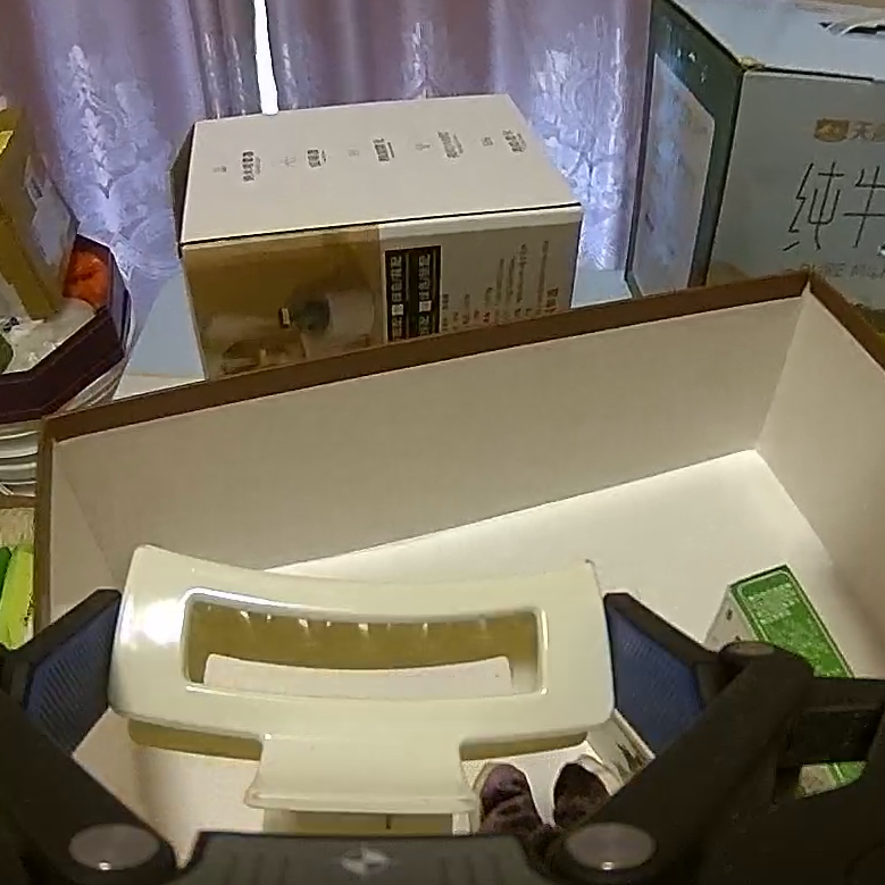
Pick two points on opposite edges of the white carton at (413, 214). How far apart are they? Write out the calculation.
Real size ≈ 17.9 cm
Opposite edges: (181, 252), (569, 190)
Size in pixels = √((569 - 181)² + (252 - 190)²) = 393 px
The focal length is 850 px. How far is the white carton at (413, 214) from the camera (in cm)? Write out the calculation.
Depth = focal length · real size / size in pixels = 850 · 17.9 / 393 = 38.7 cm
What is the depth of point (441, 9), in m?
1.242
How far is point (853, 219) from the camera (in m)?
0.377
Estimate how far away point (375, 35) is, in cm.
126.5
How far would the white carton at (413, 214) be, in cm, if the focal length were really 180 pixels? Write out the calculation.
Depth = focal length · real size / size in pixels = 180 · 17.9 / 393 = 8.2 cm
